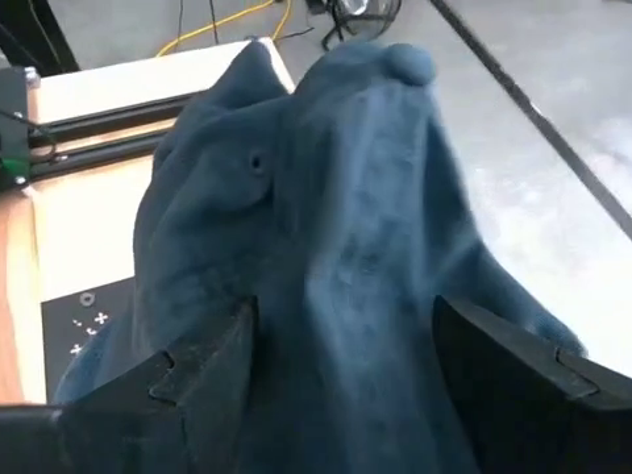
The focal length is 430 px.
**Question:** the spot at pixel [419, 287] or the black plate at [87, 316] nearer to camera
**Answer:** For the spot at pixel [419, 287] versus the black plate at [87, 316], closer to the camera is the spot at pixel [419, 287].

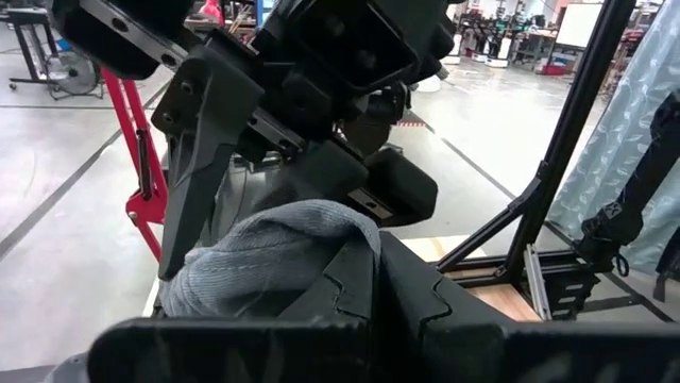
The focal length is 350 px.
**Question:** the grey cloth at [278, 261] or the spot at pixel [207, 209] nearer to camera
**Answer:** For the grey cloth at [278, 261] versus the spot at pixel [207, 209], closer to the camera is the grey cloth at [278, 261].

